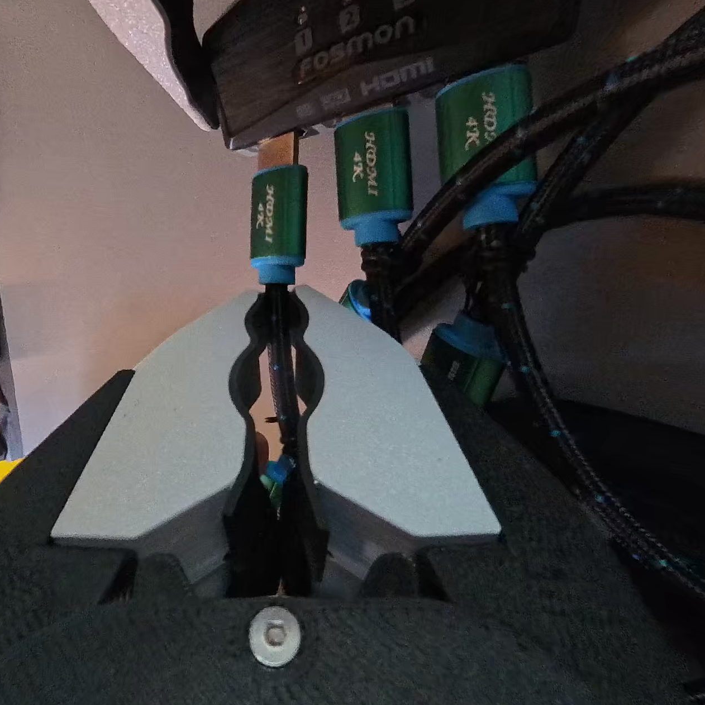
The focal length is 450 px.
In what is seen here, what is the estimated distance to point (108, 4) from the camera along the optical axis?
0.349 feet

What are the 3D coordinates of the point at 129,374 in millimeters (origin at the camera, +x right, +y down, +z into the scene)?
(-47, 5, 87)

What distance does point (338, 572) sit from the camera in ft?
0.277

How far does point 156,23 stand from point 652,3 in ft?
0.383

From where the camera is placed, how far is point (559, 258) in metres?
0.128

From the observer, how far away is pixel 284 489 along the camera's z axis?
0.366 feet

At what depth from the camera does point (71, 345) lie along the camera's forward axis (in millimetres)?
313

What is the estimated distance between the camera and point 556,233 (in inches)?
4.99

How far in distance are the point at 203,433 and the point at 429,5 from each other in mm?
103

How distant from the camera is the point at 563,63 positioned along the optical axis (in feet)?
0.378

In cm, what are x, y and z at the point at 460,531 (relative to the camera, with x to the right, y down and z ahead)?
(1.4, 2.5, 6.9)

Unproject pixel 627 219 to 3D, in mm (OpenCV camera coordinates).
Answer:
(63, -32, 118)

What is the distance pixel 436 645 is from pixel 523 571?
1.8 cm

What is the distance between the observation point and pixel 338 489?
0.233ft

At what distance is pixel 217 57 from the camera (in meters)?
0.125
